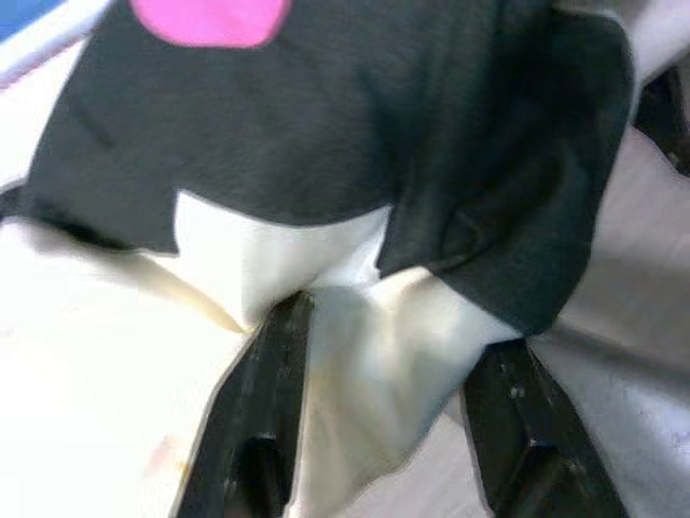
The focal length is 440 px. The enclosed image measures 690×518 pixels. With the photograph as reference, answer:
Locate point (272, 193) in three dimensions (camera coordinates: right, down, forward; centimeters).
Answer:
(-1.4, -1.1, 7.9)

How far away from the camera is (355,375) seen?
96 millimetres

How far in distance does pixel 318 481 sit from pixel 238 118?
0.249 feet

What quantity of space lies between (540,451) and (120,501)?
0.289 feet

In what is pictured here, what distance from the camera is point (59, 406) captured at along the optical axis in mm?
100

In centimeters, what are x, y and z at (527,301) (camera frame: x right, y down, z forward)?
(3.2, 0.8, 8.1)

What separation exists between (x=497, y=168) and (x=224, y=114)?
0.166 ft

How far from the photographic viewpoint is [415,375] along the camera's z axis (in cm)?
9.0

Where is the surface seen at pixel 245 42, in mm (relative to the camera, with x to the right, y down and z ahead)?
(-18, -37, 75)

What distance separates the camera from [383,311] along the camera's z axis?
0.308 ft

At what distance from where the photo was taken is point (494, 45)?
7.4 cm

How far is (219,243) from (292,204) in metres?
0.018

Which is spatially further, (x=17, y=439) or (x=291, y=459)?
(x=17, y=439)

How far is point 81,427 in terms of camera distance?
0.100 meters

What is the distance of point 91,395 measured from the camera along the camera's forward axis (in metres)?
0.101

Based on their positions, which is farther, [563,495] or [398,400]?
[398,400]

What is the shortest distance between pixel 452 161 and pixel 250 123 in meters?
0.036

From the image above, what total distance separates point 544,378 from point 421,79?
0.181 feet

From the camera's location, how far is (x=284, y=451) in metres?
0.071

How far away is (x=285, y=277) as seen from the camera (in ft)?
0.294
